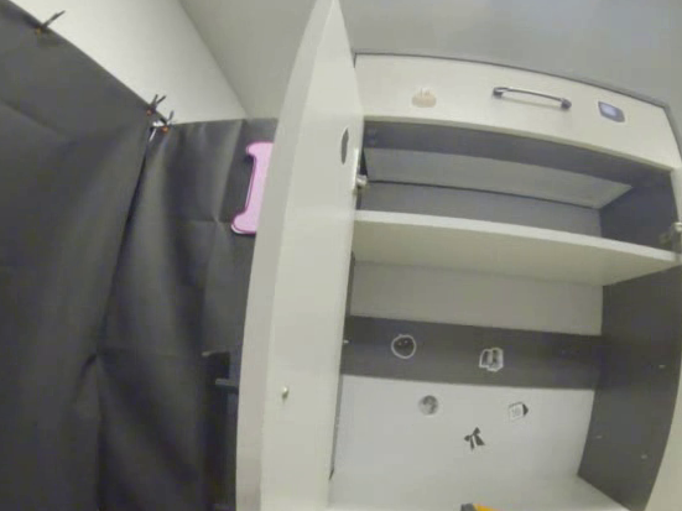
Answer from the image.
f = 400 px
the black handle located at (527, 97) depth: 0.527 metres
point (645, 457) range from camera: 0.401 metres
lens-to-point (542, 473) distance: 0.612 metres
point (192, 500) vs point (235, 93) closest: point (192, 500)
